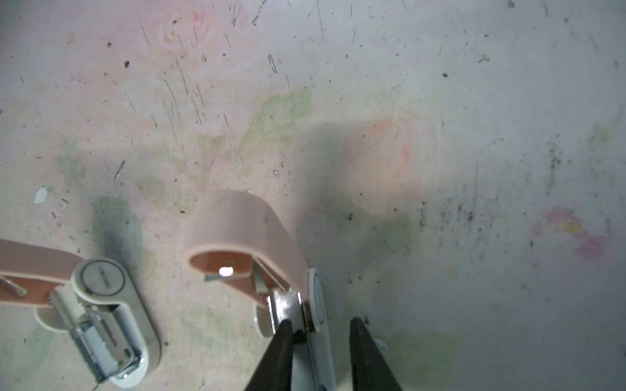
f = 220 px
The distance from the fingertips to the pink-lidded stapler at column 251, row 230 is 6.2 centimeters.
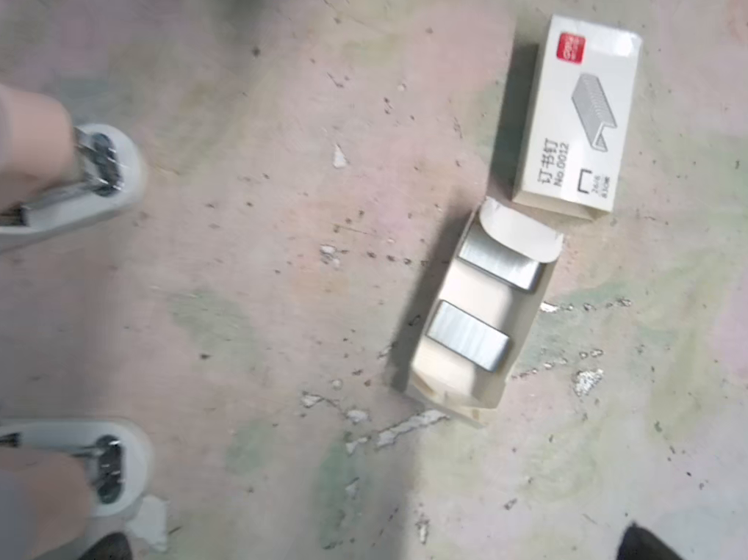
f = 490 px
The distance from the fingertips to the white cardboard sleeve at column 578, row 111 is 13.1 centimeters.
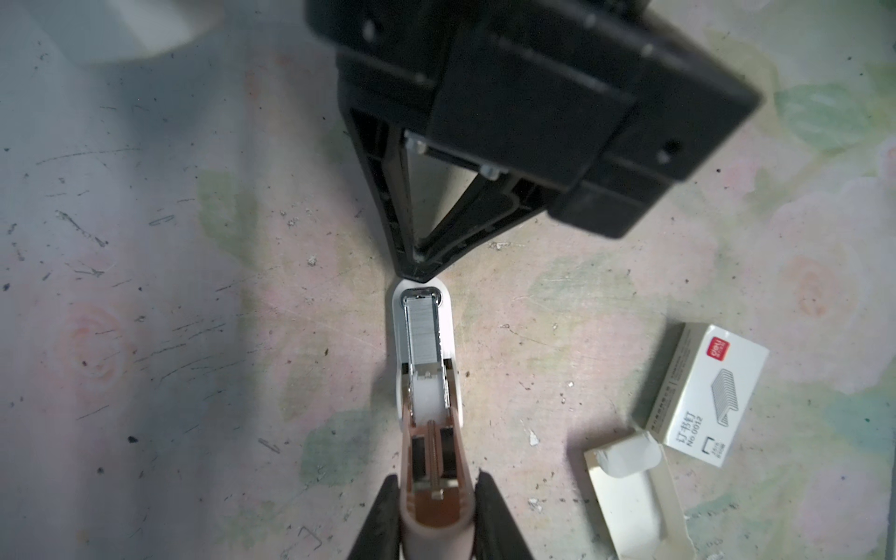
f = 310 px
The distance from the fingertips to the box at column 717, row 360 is 13.6 centimeters.
